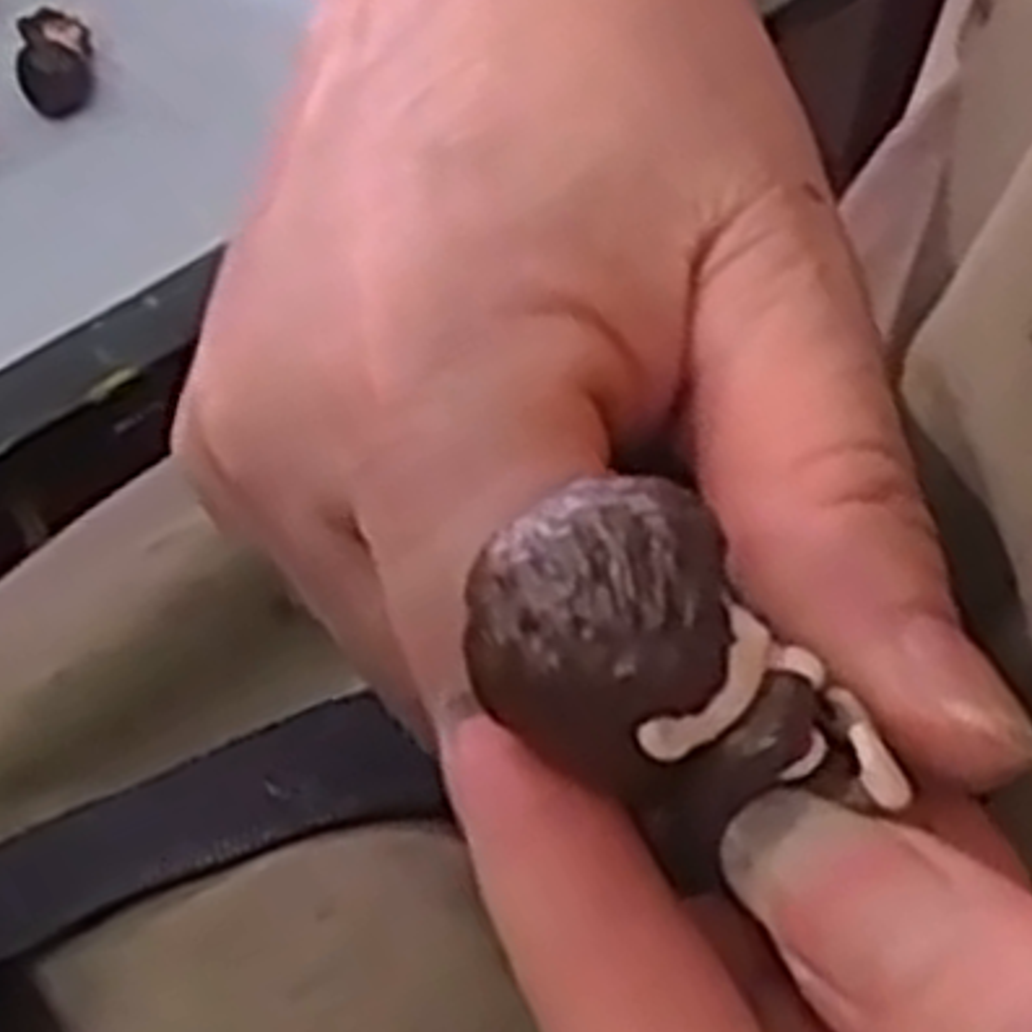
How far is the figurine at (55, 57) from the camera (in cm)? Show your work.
Edge pixels: (55, 9), (55, 120)
Real size ≈ 3.7 cm
Apparent size = 120 − 9 = 111 px
Focal length ≈ 1990 px
Depth = focal length × real size / apparent size = 1990 × 3.7 / 111 = 66.3 cm
